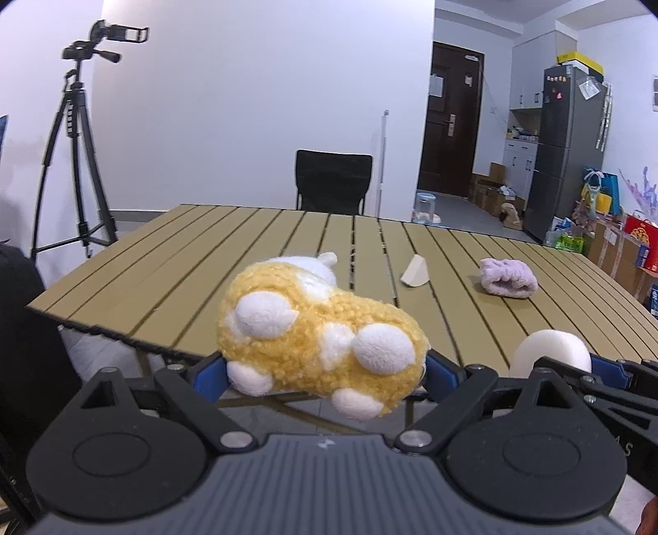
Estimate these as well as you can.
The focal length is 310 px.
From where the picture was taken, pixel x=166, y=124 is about 172.8 cm away.
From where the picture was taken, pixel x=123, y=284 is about 37.5 cm away.
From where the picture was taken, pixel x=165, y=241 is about 52.6 cm away.
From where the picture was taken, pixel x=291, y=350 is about 12.0 cm away.
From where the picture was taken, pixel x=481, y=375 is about 9.1 cm away.
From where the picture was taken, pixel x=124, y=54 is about 147.1 cm away.
